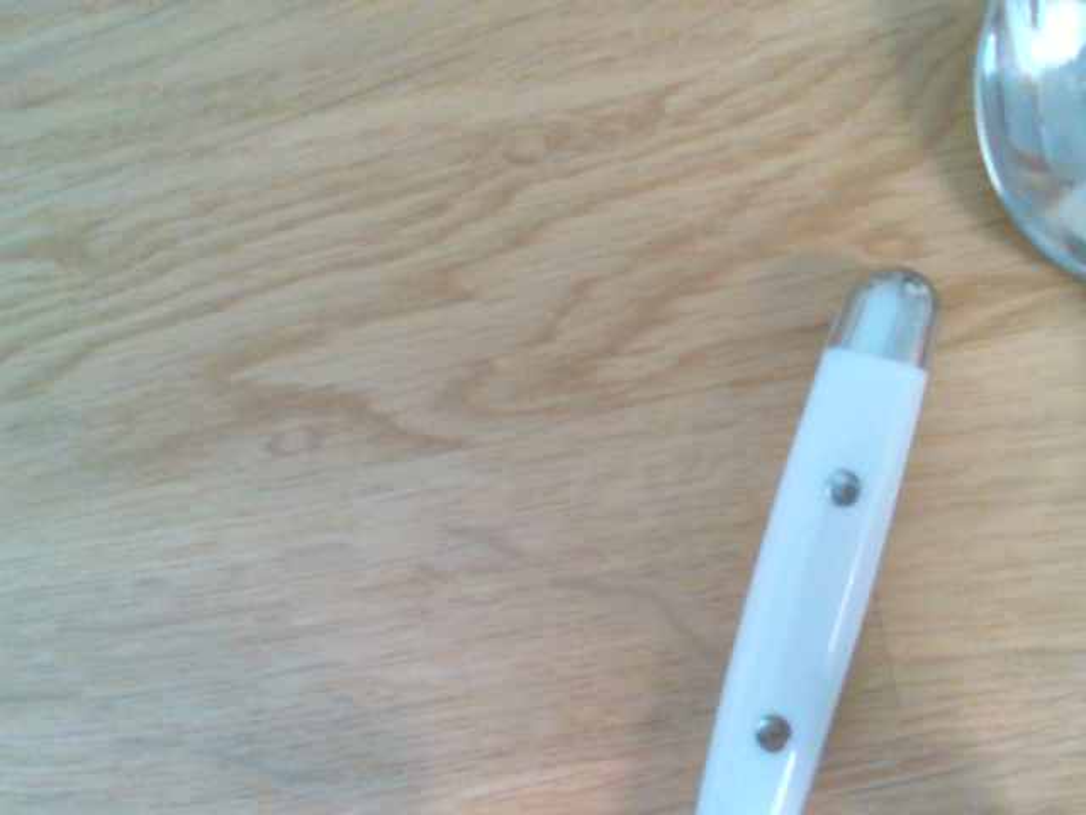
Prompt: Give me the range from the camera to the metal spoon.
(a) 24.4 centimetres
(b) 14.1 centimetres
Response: (b) 14.1 centimetres

